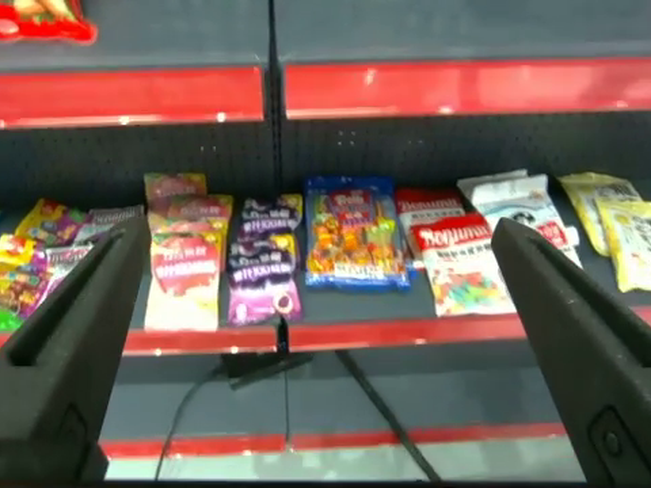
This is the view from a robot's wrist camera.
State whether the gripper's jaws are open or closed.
The gripper's jaws are open.
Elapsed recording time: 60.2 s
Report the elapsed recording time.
The elapsed recording time is 60.2 s.
Distance between the sweet packets near x=353, y=237 and the spot at x=528, y=174 please
Answer in a sentence.
The segment joining the sweet packets near x=353, y=237 and the spot at x=528, y=174 has a length of 15.5 inches.
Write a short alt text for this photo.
A robot gripper faces a store shelf with a row of colourful snack packets on it.
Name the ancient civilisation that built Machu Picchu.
The Inca
I'd like the distance from the camera to the sweet packets near x=353, y=237. Answer in a sentence.
The depth of the sweet packets near x=353, y=237 is 28.7 inches.
Which is further into the scene, the spot at x=225, y=60 or the spot at x=148, y=442? Answer in a sentence.
Of the spot at x=225, y=60 and the spot at x=148, y=442, the one with the larger depth is the spot at x=148, y=442.
What's the camera's distance to the spot at x=375, y=197? Answer in a sentence.
The spot at x=375, y=197 lies at roughly 31.0 inches from the camera.
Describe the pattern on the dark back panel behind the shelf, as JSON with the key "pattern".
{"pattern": "rows of small holes"}
